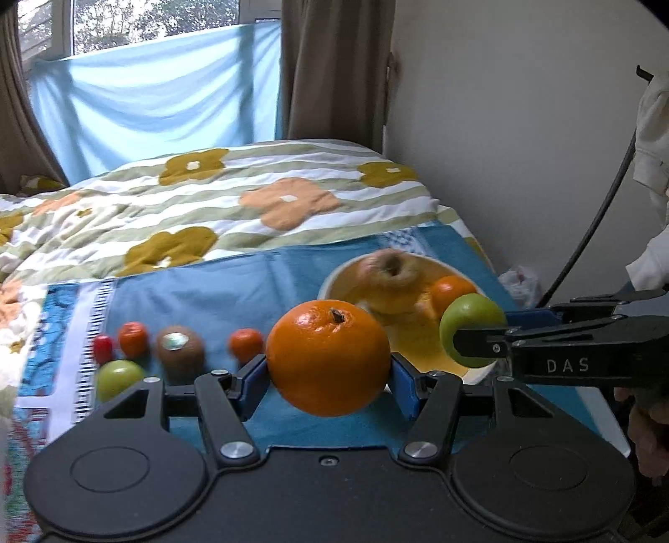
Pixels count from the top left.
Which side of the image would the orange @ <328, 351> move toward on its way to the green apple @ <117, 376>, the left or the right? Left.
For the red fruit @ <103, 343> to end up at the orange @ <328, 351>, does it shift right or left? Right.
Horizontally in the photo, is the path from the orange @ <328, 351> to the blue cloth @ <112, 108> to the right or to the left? Left.
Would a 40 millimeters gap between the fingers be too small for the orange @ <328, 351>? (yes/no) Yes.
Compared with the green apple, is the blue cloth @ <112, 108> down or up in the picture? Up.
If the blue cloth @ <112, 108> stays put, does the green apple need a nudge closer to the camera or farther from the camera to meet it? Farther.
